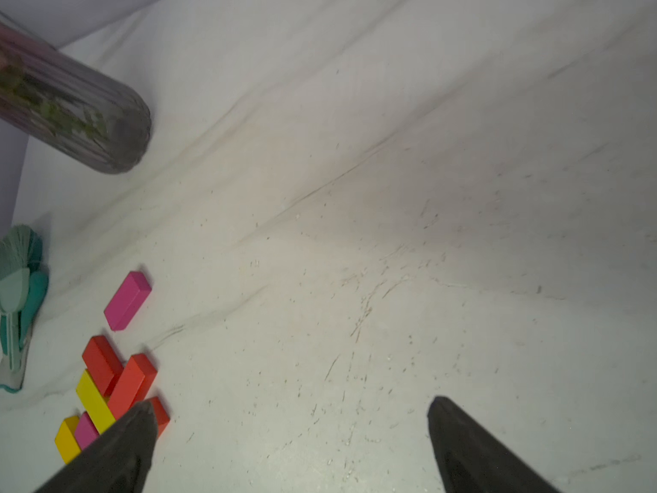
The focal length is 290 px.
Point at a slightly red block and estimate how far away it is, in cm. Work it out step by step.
Location: (104, 367)
Edges: (88, 373), (117, 357)
Span in the image = √((117 − 88)² + (373 − 357)²) = 33 px
True span ≈ 3.5 cm
Distance = focal length × true span / span in the image = 290 × 3.5 / 33 = 30.8 cm
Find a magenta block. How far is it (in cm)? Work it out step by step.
Location: (133, 291)
Edges: (109, 327), (143, 276)
Span in the image = √((143 − 109)² + (327 − 276)²) = 61 px
True span ≈ 6.5 cm
Distance = focal length × true span / span in the image = 290 × 6.5 / 61 = 30.9 cm
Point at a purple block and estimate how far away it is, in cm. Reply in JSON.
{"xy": [85, 432], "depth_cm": 31.1}
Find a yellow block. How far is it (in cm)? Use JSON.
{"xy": [93, 401], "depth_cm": 31.1}
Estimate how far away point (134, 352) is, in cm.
31.4
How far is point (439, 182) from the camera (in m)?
0.201
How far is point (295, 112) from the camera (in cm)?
26.1
